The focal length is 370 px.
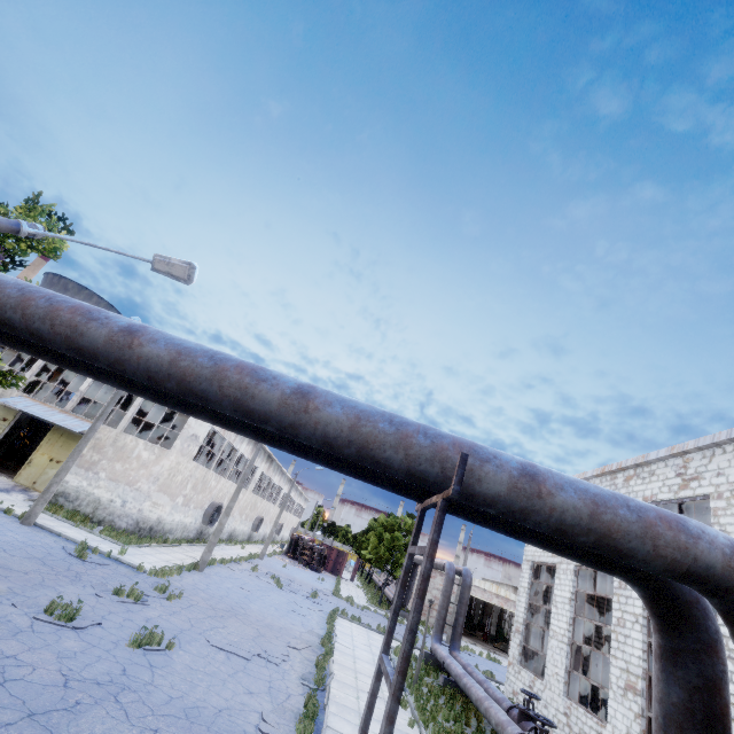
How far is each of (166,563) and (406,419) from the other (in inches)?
870

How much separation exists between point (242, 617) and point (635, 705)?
14.6 metres

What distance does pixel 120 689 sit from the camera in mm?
7633

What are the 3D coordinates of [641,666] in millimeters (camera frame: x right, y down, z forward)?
(9180, 10023, 12266)

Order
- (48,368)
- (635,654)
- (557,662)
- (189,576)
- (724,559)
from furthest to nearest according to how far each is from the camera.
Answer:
(48,368) → (189,576) → (557,662) → (635,654) → (724,559)

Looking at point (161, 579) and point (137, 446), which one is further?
point (137, 446)

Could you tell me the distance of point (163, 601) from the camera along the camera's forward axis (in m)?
13.8

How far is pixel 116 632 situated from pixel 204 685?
301 centimetres

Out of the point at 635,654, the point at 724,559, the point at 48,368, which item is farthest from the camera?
the point at 48,368

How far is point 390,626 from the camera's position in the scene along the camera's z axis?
12.3ft

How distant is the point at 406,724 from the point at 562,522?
42.3 feet

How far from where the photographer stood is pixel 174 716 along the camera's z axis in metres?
7.48

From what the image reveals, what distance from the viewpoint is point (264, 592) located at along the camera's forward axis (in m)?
22.2

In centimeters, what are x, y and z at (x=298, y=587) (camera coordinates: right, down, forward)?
(-529, 1712, 2845)

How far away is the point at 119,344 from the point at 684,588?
6271mm

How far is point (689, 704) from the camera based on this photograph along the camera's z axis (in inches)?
136

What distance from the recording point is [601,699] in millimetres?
19641

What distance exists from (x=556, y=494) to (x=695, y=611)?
2.23 meters

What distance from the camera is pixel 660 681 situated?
3.70m

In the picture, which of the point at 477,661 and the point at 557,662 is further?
the point at 477,661

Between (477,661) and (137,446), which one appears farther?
(477,661)

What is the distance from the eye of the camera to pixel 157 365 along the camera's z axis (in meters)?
3.56

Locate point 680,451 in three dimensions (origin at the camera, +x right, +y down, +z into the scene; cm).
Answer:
(1138, 306, 1332)
